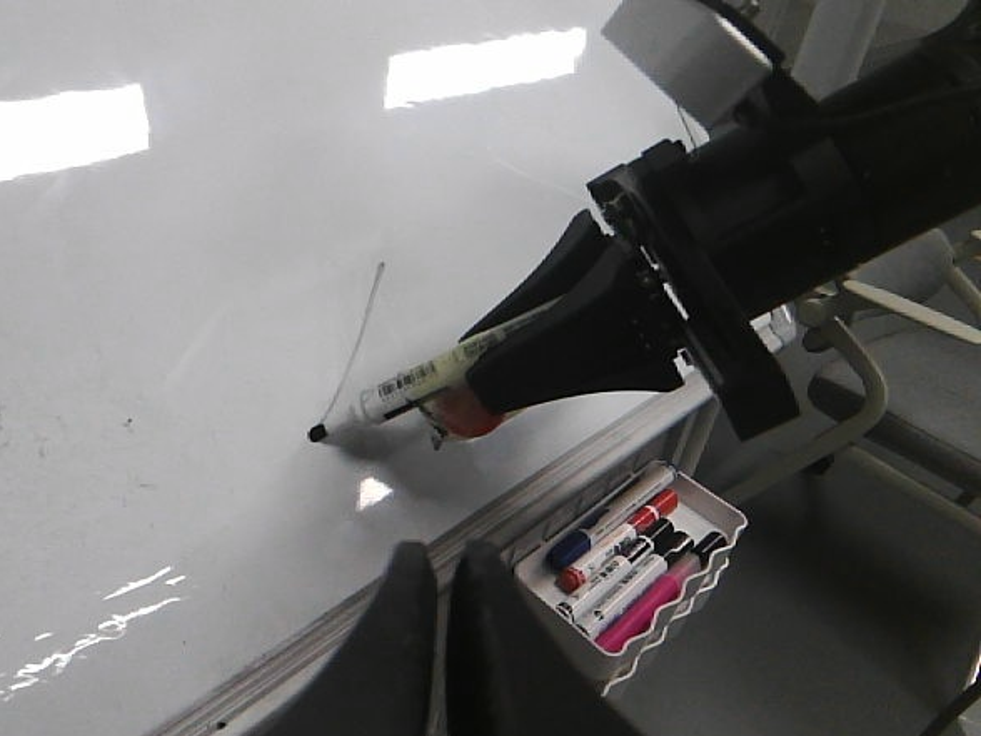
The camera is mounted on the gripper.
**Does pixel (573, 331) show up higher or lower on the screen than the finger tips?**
Higher

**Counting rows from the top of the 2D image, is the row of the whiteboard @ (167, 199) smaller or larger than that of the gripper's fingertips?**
Smaller

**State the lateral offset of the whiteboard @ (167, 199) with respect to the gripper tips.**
9.8 cm left

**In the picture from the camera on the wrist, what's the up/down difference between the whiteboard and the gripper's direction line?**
2.4 cm up

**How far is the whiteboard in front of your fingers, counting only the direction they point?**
Approximately 20.3 cm

